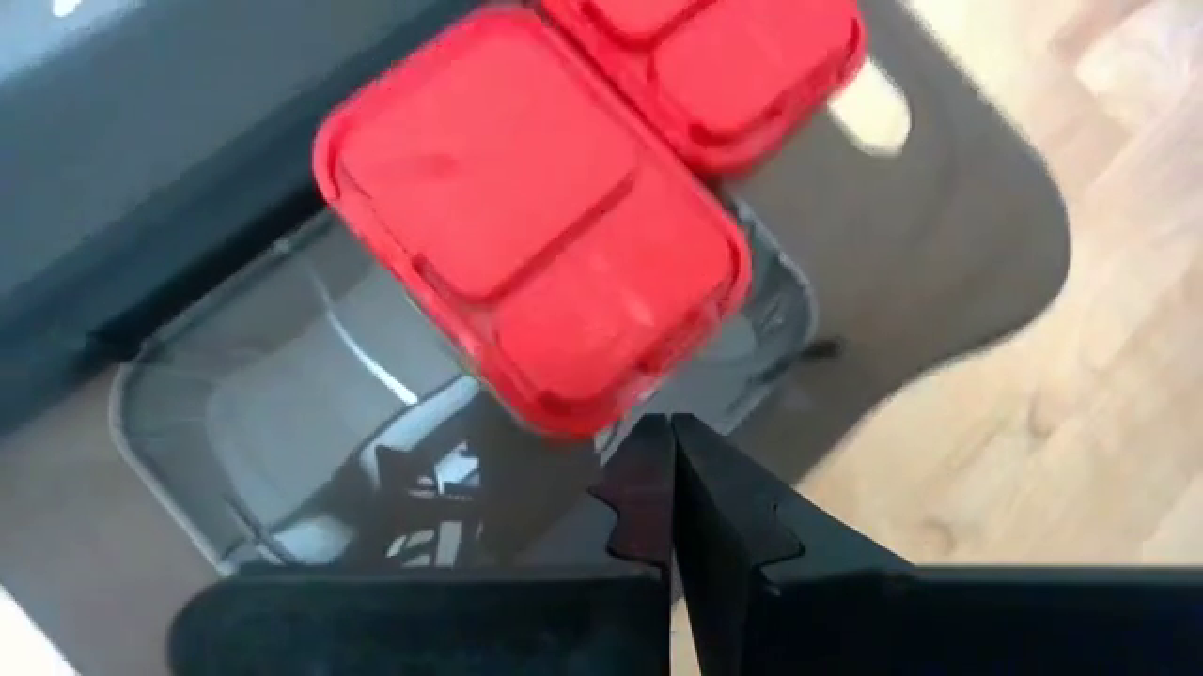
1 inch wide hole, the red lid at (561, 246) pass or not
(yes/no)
No
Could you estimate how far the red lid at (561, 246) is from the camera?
94 millimeters
